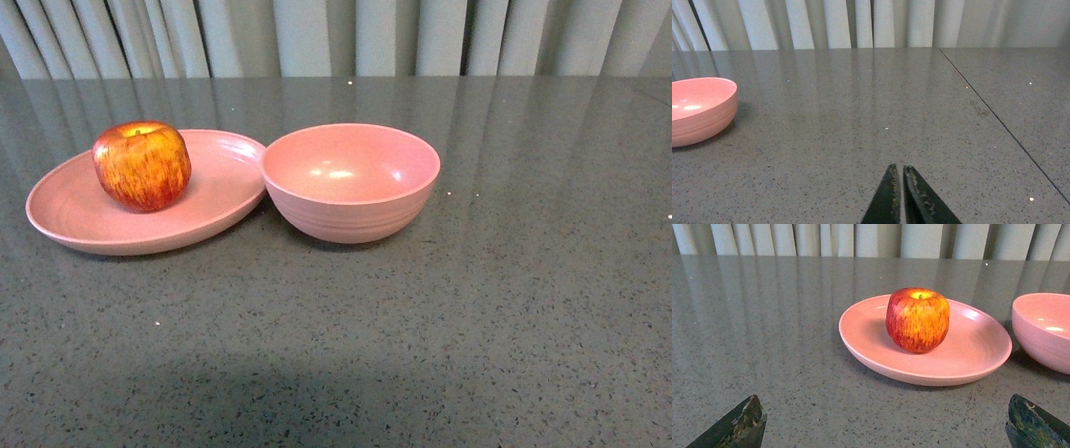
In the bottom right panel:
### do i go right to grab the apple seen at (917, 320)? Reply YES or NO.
YES

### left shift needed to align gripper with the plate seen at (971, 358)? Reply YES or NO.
NO

